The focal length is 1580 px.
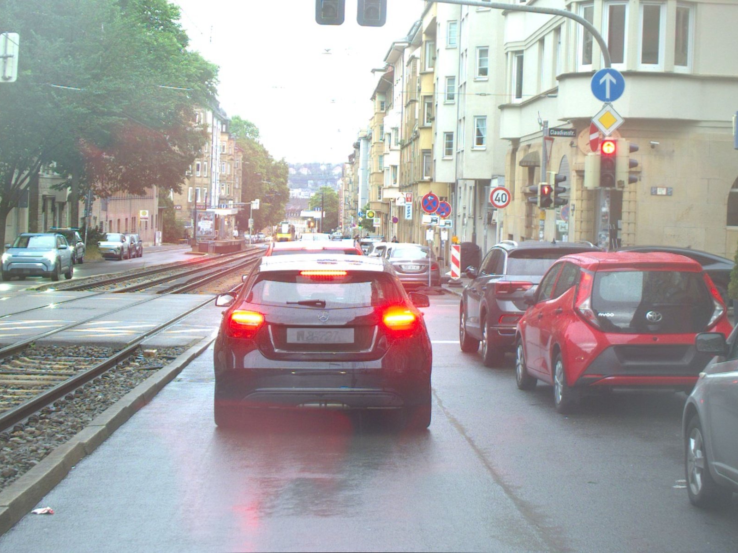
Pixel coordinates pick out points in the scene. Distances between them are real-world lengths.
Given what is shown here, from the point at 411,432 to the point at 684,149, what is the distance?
1094 inches

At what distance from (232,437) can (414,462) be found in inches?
63.2

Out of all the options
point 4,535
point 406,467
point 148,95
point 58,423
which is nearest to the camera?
point 4,535

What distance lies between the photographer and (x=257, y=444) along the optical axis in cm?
1217

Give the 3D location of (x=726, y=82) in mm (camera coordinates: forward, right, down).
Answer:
(39161, 8837, -4773)

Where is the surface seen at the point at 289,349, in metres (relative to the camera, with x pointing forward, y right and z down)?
(12.35, -0.62, 0.56)

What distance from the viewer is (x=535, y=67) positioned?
54575 millimetres

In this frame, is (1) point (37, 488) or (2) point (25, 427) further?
(2) point (25, 427)

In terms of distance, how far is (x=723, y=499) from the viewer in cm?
906

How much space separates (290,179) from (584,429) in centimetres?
361

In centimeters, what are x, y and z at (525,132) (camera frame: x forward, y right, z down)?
(5334, 527, -482)

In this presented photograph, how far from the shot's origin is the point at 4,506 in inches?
335

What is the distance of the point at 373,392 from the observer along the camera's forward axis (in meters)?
12.4

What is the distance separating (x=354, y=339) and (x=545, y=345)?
3728 mm

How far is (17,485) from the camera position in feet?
31.0

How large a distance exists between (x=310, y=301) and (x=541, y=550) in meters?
4.70

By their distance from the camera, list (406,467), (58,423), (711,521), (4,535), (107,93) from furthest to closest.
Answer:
(107,93) → (58,423) → (406,467) → (711,521) → (4,535)

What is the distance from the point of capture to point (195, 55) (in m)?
79.5

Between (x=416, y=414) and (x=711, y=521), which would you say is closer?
(x=711, y=521)

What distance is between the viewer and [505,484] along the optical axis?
10.2 m

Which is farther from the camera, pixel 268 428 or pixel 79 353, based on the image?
pixel 79 353

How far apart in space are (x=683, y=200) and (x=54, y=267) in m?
22.2

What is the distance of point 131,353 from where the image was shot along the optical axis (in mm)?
21622
